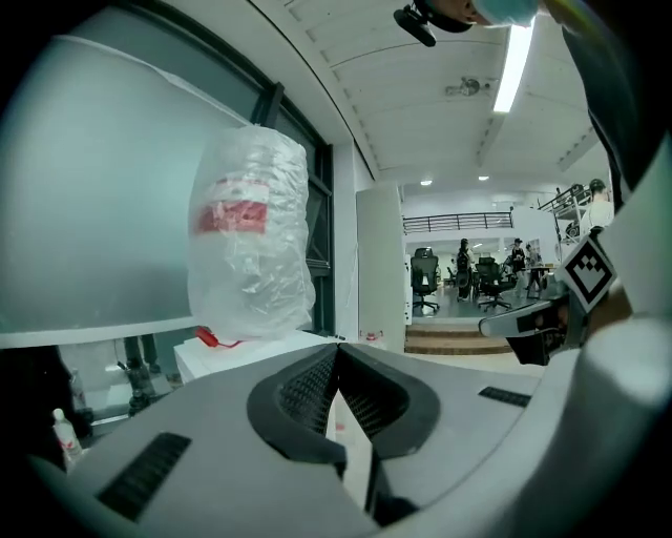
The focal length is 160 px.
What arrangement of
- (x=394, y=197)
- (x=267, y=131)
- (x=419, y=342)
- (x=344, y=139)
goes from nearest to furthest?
(x=267, y=131) → (x=394, y=197) → (x=344, y=139) → (x=419, y=342)

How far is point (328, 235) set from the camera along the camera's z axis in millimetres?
1645

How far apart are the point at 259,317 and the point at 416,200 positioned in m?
7.627

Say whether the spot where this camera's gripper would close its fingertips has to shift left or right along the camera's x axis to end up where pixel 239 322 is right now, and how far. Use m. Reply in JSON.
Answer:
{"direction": "left", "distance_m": 0.164}

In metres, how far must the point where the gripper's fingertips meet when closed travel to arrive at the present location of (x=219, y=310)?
0.232

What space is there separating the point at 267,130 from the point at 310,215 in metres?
1.343

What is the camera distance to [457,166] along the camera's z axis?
2247 millimetres

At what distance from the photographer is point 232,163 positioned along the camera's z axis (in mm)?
237

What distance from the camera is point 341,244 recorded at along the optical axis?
1.648 meters

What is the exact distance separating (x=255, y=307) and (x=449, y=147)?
334.3cm

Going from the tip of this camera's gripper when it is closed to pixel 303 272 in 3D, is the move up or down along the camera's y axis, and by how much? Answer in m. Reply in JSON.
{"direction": "up", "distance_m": 0.043}

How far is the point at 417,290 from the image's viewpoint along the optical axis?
290.6 centimetres

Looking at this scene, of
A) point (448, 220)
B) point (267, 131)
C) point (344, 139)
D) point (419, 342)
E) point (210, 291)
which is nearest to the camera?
point (210, 291)

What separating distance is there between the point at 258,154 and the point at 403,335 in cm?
159.7

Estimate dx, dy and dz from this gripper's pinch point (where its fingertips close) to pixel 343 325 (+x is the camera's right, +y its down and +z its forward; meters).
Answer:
(0.078, 0.552, 1.488)

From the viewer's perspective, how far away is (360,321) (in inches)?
59.92

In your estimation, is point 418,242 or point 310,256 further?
point 418,242

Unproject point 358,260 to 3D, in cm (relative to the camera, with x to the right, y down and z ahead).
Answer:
(22.8, -7.4, 156.4)

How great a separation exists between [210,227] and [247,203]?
0.245 ft

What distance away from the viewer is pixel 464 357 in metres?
1.501

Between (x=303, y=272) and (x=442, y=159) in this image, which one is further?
(x=442, y=159)

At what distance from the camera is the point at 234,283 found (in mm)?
211

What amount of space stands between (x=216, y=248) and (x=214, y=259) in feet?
0.056

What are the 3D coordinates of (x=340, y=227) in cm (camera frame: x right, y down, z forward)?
(5.4, -42.9, 166.4)

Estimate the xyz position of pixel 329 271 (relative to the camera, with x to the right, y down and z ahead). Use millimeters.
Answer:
(-69, 44, 1659)

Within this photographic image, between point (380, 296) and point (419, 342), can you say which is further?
point (419, 342)

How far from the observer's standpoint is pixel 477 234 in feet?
18.162
